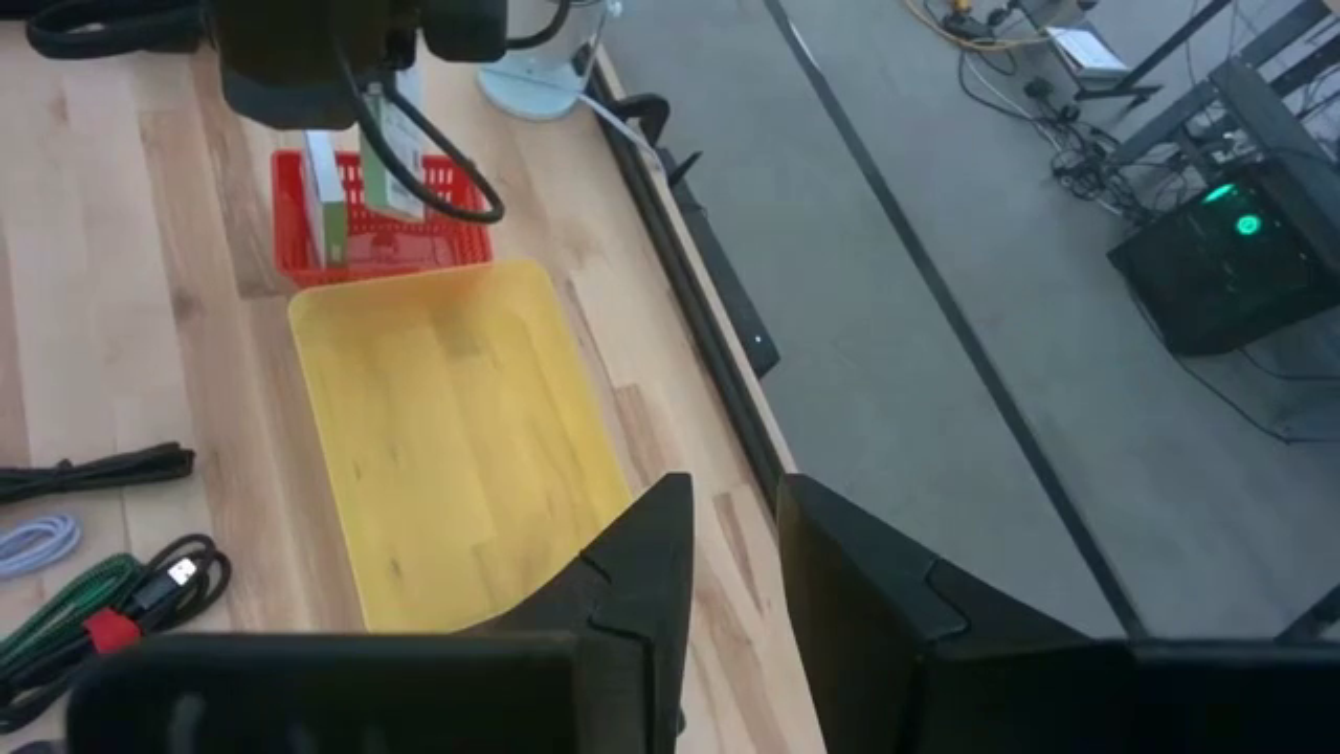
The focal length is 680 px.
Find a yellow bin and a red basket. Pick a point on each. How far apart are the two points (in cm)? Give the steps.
Yellow bin: at (476, 480), depth ≈ 51.9 cm
Red basket: at (398, 248), depth ≈ 58.0 cm
Gap in the image plane ≈ 20.8 cm
Depth gap = 58.0 − 51.9 = 6.1 cm
Total distance = √(gap in the image plane² + depth gap²) = √(20.8² + 6.1²) = 21.7 cm
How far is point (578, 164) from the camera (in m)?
0.686
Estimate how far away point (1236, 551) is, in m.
2.053
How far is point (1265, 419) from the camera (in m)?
2.365
